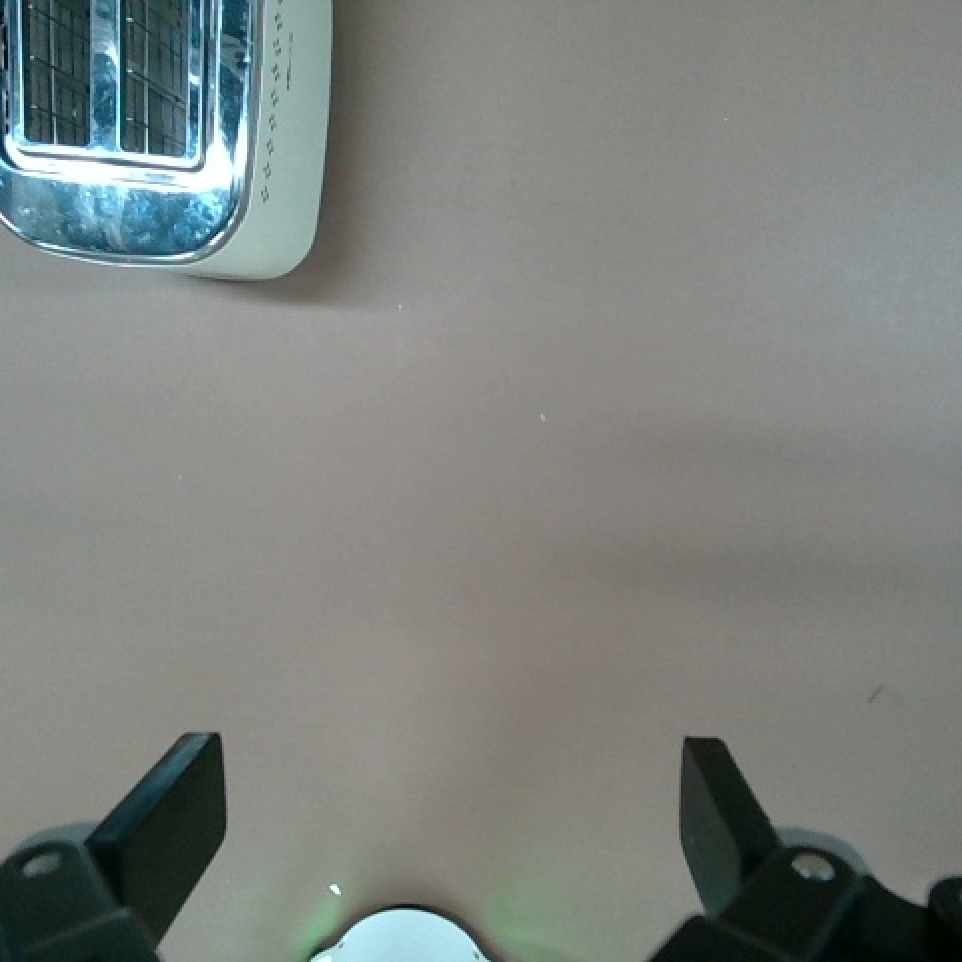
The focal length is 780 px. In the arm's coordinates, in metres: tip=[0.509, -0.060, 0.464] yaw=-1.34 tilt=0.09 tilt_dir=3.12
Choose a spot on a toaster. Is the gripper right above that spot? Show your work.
Toaster: at (149, 131)
Going straight down, the gripper lands at: (501, 467)
Error right in the image ≈ -0.195 m
Error up in the image ≈ 0.219 m
Image right, in the arm's axes = (cos(yaw), sin(yaw)) = (cos(-1.34), sin(-1.34)) = (0.229, -0.973)
Image up, in the arm's axes = (-sin(yaw), cos(yaw)) = (0.973, 0.229)
Move = error right × image right + error up × image up = -0.195 × (0.229, -0.973) + 0.219 × (0.973, 0.229) = (0.168, 0.240) m
Target = tip + move = (0.509, -0.060) + (0.168, 0.240) = (0.677, 0.180) m
Length of the move = √(0.168² + 0.240²) = 0.293 m
Lined up (within 0.02 m)? 0.293 ≥ 0.02, so no
